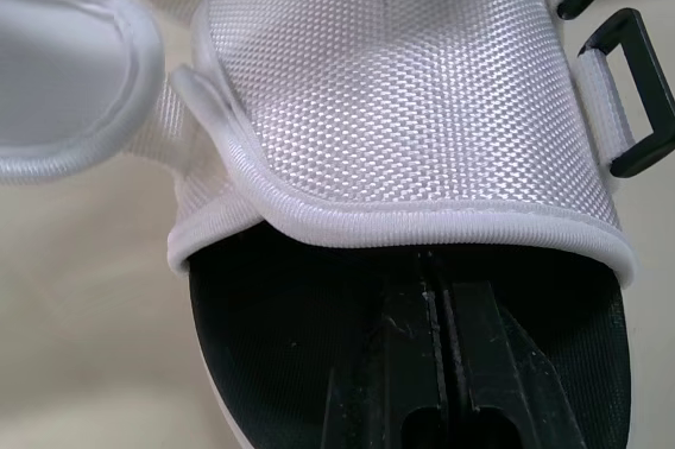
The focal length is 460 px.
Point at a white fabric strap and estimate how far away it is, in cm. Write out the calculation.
Pixel: (600, 99)
Opposite edges: (587, 51), (617, 155)
Size in the image = sqrt((617 - 587)^2 + (155 - 51)^2) = 108 px
Physical size ≈ 2.4 cm
Depth = focal length * physical size / size in the image = 460 * 2.4 / 108 = 10.2 cm
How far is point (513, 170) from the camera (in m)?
0.078
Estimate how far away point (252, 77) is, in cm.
9.0
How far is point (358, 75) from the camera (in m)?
0.084
